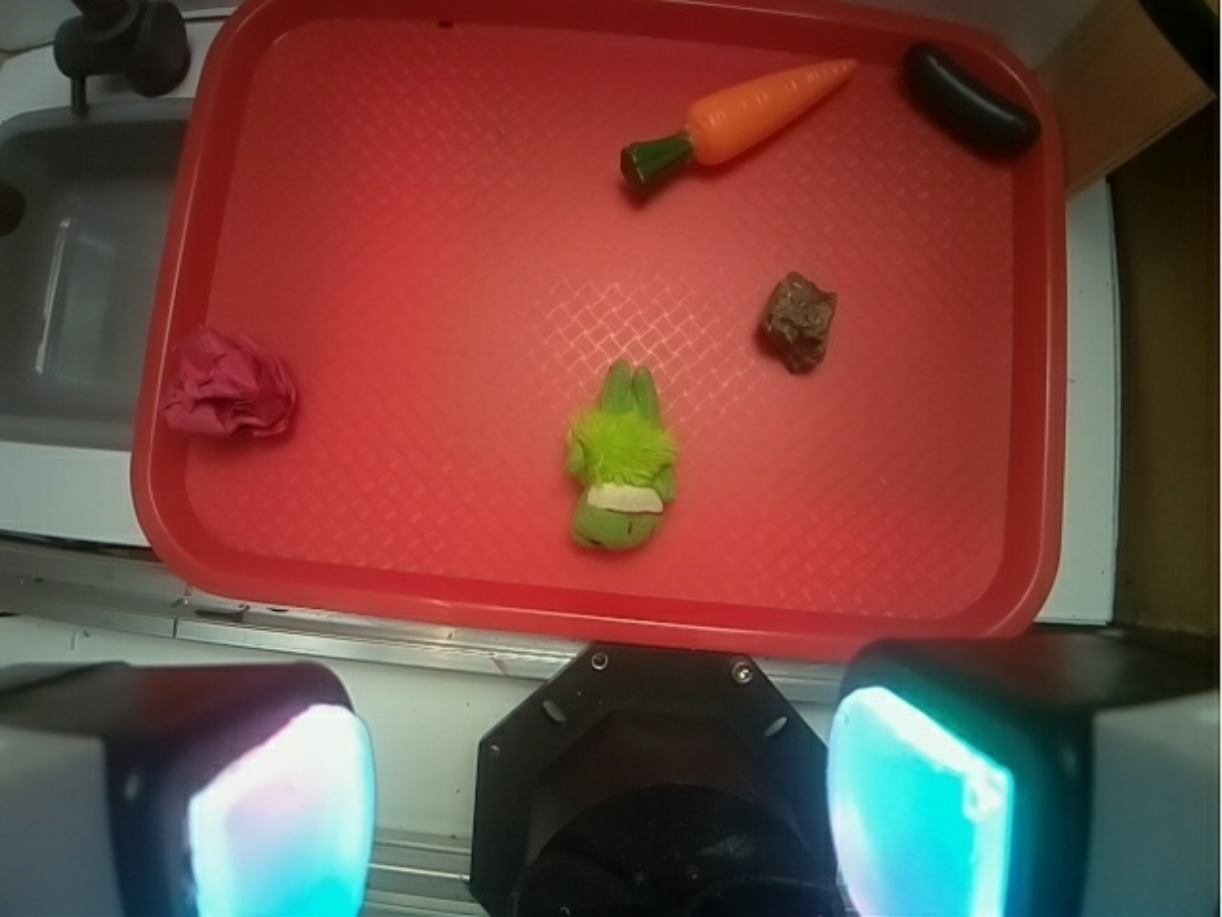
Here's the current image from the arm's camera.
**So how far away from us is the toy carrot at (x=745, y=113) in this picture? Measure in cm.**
About 27.4 centimetres

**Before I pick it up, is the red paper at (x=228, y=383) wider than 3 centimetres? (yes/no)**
Yes

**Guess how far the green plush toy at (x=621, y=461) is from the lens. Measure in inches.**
About 10.4 inches

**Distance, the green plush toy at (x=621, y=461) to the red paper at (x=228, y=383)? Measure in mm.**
About 167 millimetres

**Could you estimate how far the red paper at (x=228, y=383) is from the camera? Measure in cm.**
About 25.7 centimetres

